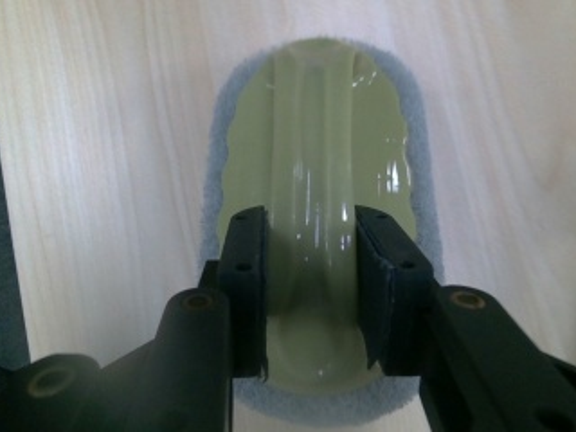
Prompt: From where the camera sits, does the point at (272,27) lie nearer than the green glossy handle located at (315,162)? Write 1 for yes and 0 for no.
Response: 0

Prompt: Distance of the point at (438,195) relative to the green glossy handle located at (315,162)? Answer in a sentence.
Response: The green glossy handle located at (315,162) and the point at (438,195) sit about 9.4 cm from each other.

Prompt: How far is the point at (42,67) from me, looking through this camera? Answer in a sentence.
Response: The scene depth at the point at (42,67) is 18.4 cm.

